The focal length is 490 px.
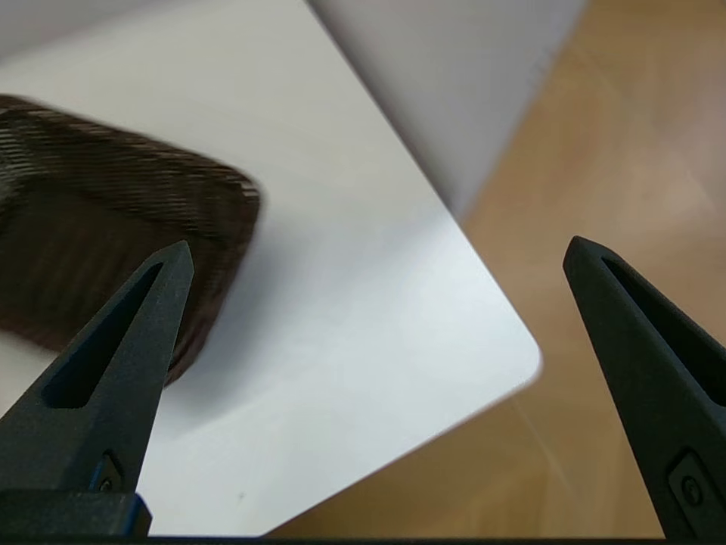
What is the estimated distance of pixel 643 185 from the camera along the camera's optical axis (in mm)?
1373

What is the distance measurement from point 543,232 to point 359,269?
36.13 inches

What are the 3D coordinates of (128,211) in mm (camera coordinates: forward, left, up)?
(480, 239, 62)

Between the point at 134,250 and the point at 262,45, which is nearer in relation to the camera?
the point at 134,250

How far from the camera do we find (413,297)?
49.0cm

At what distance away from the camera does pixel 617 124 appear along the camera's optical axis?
57.08 inches

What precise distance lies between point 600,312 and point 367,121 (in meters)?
0.495

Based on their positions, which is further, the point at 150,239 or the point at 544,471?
the point at 544,471

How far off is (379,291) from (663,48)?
160.5 centimetres

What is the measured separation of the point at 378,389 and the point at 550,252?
37.15 inches

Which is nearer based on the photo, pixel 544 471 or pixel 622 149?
pixel 544 471

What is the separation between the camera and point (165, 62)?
0.577 meters

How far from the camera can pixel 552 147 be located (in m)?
1.395

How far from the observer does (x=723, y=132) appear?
4.832 ft

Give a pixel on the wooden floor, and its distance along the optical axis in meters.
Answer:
(640, 136), 1.439 meters

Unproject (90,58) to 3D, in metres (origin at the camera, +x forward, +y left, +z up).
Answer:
(0.570, 0.331, 0.259)

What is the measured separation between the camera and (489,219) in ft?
4.203

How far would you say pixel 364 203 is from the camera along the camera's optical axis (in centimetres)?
52.6
